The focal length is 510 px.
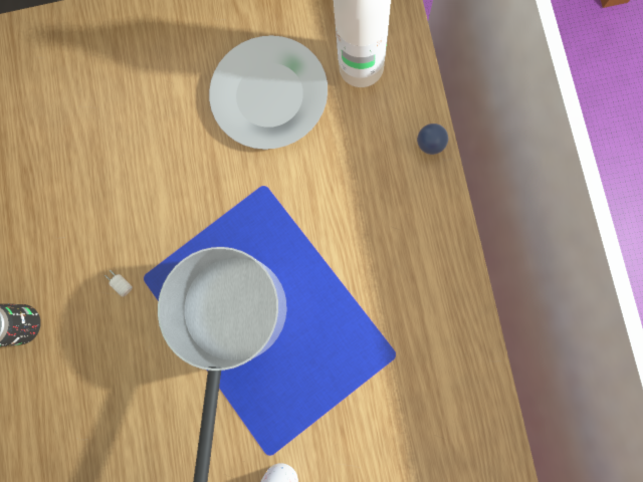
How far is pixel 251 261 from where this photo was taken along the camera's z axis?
0.95 m

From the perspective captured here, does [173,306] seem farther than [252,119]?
No

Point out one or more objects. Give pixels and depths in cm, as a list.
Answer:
- pot [219, 321]: 94.3 cm
- jar [2, 324]: 87.2 cm
- plug [120, 284]: 95.3 cm
- plate [268, 91]: 100.1 cm

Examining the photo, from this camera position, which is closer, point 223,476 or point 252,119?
point 223,476

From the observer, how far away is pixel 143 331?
3.140 feet

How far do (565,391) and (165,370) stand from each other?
74.7 centimetres

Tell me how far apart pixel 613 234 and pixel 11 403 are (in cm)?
105.9

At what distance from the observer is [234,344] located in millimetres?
935

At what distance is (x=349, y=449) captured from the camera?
90.0cm

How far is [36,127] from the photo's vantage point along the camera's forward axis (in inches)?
40.62

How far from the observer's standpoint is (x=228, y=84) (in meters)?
1.00

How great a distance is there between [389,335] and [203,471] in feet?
1.24

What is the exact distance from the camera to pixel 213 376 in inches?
32.25

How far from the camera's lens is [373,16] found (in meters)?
0.76

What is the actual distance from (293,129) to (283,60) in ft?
0.47

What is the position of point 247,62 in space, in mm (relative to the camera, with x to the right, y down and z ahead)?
(-145, -352, 1008)

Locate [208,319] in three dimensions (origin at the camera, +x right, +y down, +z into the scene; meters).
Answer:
(-0.208, 0.145, 0.946)
